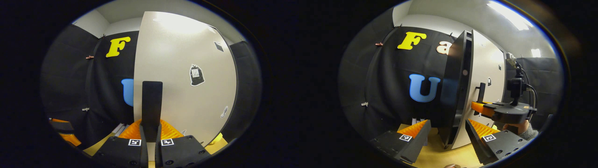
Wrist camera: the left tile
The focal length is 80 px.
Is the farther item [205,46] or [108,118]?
[108,118]

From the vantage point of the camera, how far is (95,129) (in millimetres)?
586

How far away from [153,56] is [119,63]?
0.590 metres

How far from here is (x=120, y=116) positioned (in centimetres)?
62.3

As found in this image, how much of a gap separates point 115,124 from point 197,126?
75.8cm

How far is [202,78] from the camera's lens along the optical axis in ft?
0.516

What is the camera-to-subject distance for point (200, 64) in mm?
158

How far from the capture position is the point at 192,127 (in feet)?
0.511

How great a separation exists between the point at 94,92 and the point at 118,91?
12.63 inches

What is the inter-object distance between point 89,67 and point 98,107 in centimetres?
54.0

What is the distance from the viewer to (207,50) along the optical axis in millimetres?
152

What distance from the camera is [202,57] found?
0.156 m

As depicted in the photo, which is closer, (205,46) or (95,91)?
(205,46)

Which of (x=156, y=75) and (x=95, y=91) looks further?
(x=95, y=91)

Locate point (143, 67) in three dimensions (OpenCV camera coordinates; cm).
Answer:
(-1.5, -5.0, 17.3)

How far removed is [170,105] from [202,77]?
11.7cm

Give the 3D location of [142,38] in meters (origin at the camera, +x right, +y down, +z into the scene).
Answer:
(-0.024, -0.160, 0.179)

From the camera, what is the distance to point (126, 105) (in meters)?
0.621

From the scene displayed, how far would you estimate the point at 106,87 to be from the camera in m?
0.643

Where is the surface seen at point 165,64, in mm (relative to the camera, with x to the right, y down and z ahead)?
(37, -56, 168)

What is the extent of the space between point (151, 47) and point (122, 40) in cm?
77.0
